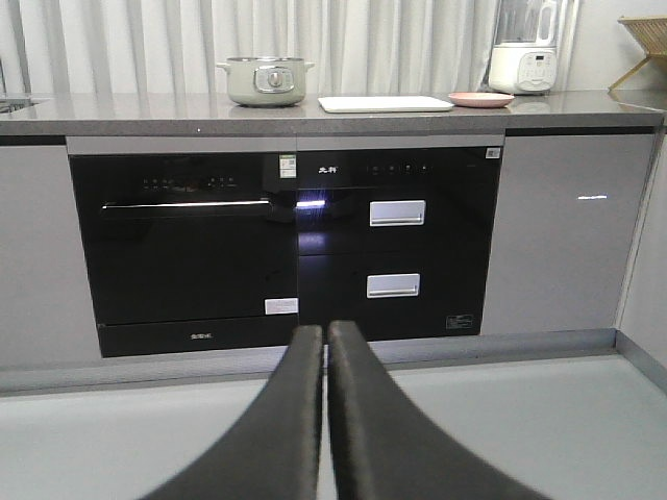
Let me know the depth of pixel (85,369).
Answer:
~1.54m
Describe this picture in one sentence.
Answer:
A kitchen counter with black built-in appliance panels and grey cabinet fronts below, and a pot, a white board, a shallow pinkish dish and a white appliance on top.
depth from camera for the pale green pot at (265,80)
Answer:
~1.48m
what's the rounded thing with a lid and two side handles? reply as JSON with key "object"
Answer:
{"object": "cooking pot"}
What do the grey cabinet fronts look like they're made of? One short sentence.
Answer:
They look like brushed metal, probably stainless steel.
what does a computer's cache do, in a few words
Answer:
Keeps frequently used data quickly accessible
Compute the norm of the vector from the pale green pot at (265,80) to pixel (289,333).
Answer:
~0.76m
